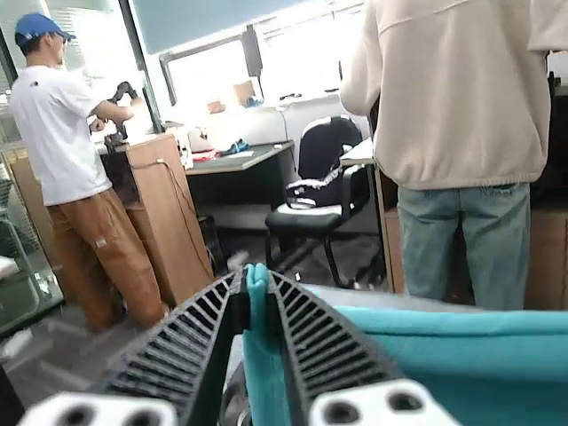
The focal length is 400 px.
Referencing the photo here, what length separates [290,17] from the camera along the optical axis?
240.1 cm

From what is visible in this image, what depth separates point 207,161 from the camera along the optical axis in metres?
2.567

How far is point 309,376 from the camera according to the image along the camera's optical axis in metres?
0.086

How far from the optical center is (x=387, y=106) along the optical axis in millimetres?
1064

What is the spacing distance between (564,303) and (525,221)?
38.2 centimetres

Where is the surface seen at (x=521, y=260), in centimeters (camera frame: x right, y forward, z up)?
(64.3, 106.0, -13.3)

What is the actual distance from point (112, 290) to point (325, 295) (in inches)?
71.29

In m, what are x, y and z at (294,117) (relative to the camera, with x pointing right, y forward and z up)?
(0.126, 2.626, 0.597)

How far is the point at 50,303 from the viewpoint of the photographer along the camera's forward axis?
8.446 feet

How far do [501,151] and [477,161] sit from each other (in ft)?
0.184

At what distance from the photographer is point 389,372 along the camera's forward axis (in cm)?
8.5

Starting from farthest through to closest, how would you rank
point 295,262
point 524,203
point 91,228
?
point 295,262 → point 91,228 → point 524,203

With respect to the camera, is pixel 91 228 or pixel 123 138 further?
pixel 123 138

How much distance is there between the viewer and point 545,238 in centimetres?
116.3

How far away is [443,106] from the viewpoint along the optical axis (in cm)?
97.0

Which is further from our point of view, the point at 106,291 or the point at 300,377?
the point at 106,291

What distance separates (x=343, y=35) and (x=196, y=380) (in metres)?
2.469

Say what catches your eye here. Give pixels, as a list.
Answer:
- teal shirt (425, 356)
